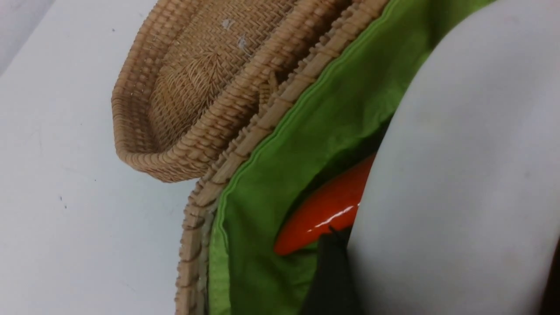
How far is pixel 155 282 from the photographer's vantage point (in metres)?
0.36

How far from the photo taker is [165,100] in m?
0.30

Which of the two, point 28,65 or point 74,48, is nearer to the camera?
point 74,48

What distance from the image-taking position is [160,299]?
1.189 ft

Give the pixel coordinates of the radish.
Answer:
(460, 175)

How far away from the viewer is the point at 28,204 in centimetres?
44.5

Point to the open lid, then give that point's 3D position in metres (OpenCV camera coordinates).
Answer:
[197,87], at (-0.059, -0.052, 0.277)

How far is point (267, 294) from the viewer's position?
0.21m

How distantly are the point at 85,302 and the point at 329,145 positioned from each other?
12.80 inches

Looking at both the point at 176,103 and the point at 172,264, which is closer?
the point at 176,103

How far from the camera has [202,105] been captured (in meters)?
0.26

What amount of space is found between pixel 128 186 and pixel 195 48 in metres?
0.16

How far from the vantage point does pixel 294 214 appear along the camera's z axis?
0.23m

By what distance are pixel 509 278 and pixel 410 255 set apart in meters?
0.02

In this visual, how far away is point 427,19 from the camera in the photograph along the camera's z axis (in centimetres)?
18.0

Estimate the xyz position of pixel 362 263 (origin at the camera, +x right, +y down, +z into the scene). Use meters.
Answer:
(0.019, 0.023, 0.092)

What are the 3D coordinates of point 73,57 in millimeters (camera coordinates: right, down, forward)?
(-229, -116, 437)

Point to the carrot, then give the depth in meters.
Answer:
[323, 215], 0.216 meters

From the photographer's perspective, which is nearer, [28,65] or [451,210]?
[451,210]

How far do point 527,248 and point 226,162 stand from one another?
0.12 m
